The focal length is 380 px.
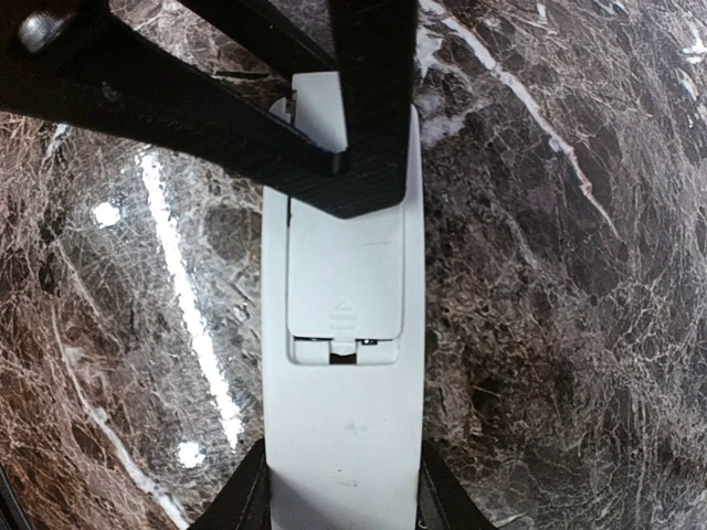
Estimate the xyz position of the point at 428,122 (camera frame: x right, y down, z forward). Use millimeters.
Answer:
(25, -42, 103)

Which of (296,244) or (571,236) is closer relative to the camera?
(296,244)

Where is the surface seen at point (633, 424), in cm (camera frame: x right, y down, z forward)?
(10.2, 5.6, 9.8)

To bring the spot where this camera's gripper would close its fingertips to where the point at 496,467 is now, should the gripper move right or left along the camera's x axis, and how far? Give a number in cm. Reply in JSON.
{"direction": "right", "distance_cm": 4.6}

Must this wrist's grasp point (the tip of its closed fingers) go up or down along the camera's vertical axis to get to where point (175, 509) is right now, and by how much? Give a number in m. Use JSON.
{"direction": "down", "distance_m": 0.025}

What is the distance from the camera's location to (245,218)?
0.101 meters

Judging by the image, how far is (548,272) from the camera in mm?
101

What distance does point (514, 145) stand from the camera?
0.103 m

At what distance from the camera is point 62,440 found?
9.4cm

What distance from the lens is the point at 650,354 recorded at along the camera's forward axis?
0.100 metres

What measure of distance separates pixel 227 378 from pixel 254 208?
4.7 centimetres

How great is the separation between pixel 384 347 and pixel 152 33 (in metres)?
0.127

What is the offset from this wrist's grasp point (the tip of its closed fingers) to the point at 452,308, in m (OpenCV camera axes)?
(0.029, -0.040, 0.006)

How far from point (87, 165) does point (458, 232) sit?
11.7cm

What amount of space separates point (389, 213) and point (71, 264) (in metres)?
0.098

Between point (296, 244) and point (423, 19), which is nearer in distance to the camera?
point (296, 244)

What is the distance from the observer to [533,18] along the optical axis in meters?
0.107

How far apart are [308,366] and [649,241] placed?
120 mm

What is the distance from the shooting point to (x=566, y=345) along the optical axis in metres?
0.100

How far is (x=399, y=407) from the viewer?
3.03 inches

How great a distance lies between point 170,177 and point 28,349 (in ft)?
0.260

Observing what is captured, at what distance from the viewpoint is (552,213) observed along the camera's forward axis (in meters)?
0.102

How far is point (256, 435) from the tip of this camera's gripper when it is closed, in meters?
0.025

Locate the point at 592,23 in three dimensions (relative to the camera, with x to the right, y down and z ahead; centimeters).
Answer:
(10.1, -9.8, 10.8)

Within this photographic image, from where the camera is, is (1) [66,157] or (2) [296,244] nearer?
(2) [296,244]
